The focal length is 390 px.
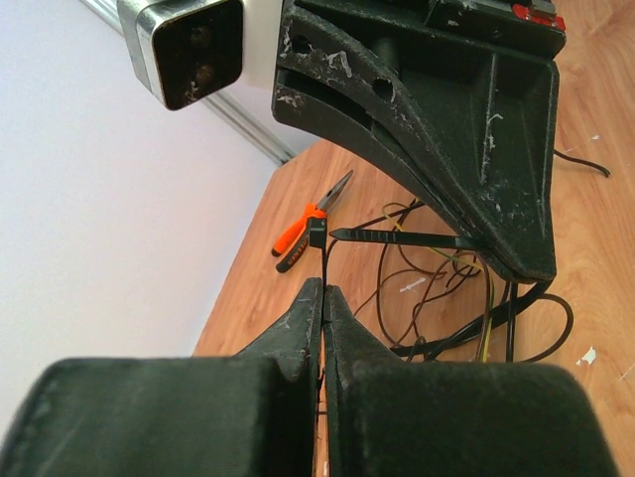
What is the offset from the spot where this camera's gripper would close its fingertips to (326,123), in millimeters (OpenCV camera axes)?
(2, -66, 6)

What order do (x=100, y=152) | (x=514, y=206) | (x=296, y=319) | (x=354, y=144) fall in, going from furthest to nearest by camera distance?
1. (x=100, y=152)
2. (x=354, y=144)
3. (x=514, y=206)
4. (x=296, y=319)

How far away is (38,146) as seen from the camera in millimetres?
551

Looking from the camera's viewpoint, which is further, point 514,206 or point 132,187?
point 132,187

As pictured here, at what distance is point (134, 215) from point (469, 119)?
0.594m

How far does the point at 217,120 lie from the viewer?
787 millimetres

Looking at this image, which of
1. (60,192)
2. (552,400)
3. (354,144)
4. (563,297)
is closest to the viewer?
(552,400)

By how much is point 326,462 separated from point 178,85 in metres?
0.266

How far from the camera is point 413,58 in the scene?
0.138 metres

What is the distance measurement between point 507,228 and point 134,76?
0.753 metres

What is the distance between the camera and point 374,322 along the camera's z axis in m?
0.337

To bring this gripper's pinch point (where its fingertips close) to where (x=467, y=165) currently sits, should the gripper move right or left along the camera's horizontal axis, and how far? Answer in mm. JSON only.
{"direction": "right", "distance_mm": 49}

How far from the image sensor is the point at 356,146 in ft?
0.508

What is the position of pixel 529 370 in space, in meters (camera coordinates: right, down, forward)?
(0.018, 0.011, 0.034)

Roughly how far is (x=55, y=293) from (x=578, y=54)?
0.652 metres

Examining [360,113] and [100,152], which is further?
[100,152]

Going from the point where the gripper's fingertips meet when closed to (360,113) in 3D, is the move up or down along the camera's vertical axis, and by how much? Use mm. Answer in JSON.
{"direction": "up", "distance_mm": 67}

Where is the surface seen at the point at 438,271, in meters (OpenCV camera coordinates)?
(0.092, 0.024, 0.312)

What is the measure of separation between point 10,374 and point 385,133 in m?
0.548

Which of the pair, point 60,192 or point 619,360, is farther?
point 60,192

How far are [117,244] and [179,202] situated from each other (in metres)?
0.131

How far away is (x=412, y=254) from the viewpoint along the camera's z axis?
35.0 centimetres

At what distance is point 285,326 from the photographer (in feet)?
0.324

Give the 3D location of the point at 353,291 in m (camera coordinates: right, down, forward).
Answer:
(0.030, 0.049, 0.383)

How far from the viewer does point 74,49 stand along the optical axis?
0.632 metres

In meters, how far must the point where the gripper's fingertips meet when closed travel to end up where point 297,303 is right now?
0.032

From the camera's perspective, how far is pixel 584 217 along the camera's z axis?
0.805 ft
